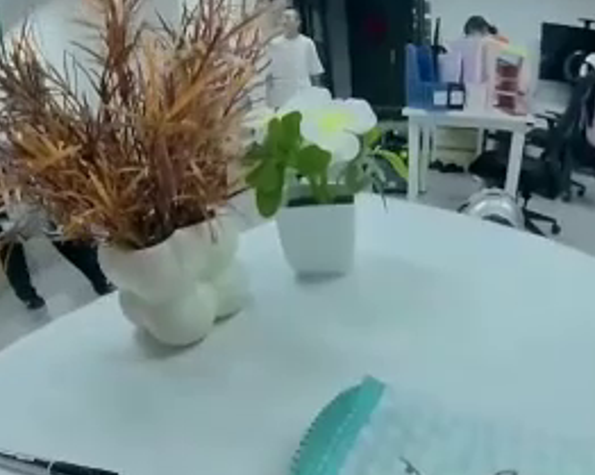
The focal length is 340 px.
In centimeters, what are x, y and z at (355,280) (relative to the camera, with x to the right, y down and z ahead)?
(4.9, 3.6, 29.0)

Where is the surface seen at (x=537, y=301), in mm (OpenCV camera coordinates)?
(193, 42, 240)

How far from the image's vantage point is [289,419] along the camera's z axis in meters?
0.168

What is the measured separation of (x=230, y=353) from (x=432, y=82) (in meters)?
1.650

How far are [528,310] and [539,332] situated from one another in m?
0.027

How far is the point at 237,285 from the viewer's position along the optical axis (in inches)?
10.33

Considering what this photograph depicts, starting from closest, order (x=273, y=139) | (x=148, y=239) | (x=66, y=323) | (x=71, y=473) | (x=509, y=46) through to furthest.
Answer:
(x=71, y=473) < (x=148, y=239) < (x=273, y=139) < (x=66, y=323) < (x=509, y=46)

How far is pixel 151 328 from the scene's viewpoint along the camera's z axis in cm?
22.9

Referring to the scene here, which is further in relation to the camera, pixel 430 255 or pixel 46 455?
pixel 430 255

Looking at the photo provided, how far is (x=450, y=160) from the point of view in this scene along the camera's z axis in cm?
342.5

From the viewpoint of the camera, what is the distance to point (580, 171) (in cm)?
332.1

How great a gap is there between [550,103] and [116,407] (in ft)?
16.617

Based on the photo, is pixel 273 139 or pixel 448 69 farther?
pixel 448 69

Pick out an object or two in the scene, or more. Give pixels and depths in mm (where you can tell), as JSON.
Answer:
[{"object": "small green potted plant", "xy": [312, 203], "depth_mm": 270}, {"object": "dried brown plant", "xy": [119, 135]}]

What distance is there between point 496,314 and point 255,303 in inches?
7.43

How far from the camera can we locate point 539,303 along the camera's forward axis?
236 millimetres

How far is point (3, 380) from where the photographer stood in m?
0.225

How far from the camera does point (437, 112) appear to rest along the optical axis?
152.9cm
